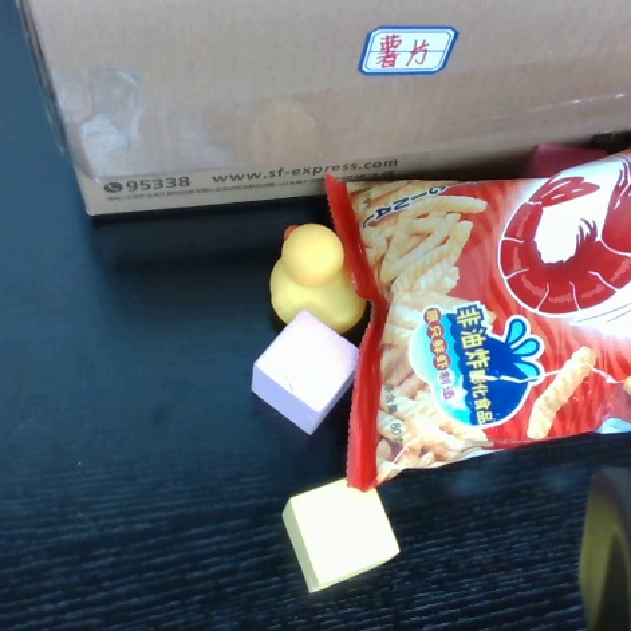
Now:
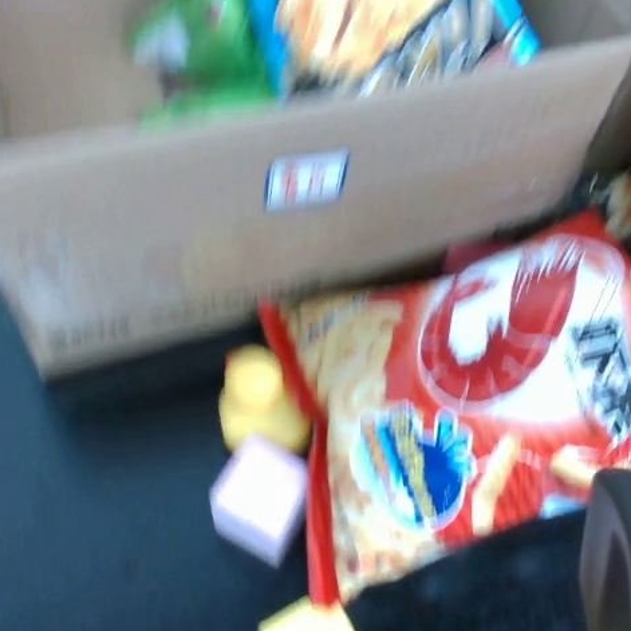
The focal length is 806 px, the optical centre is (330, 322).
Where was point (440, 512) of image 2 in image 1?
[496, 413]
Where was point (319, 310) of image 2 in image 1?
[391, 194]
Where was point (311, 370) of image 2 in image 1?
[375, 253]
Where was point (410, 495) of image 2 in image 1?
[468, 392]
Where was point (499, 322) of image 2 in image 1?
[592, 230]
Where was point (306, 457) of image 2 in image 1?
[357, 341]
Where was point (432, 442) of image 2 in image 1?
[500, 344]
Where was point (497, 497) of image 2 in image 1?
[559, 409]
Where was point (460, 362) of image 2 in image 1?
[543, 266]
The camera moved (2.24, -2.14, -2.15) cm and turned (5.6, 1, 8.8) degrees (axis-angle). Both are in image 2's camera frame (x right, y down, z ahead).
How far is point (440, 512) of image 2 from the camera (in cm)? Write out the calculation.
Same point in image 1: (496, 413)
Lens distortion: small
Corrected for the turn = (496, 413) rotated by (-5.6, -1, -8.8) degrees = (502, 467)
Parallax in x = 502 - 440 = 62 px
Pixels from centre = 502 - 330 = 172 px
Depth = (focal length * move right - pixels from centre * move ahead) / parallax = (806 * 2.24 - 172 * (-2.15)) / 62 = (1805.44 - (-369.8)) / 62 = 2175.24 / 62 = 35.1 cm
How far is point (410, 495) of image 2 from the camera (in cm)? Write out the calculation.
Same point in image 1: (468, 392)
Lens distortion: small
Corrected for the turn = (468, 392) rotated by (-5.6, -1, -8.8) degrees = (470, 450)
Parallax in x = 470 - 410 = 60 px
Pixels from centre = 470 - 330 = 140 px
Depth = (focal length * move right - pixels from centre * move ahead) / parallax = (806 * 2.24 - 140 * (-2.15)) / 60 = (1805.44 - (-301)) / 60 = 2106.44 / 60 = 35.1 cm
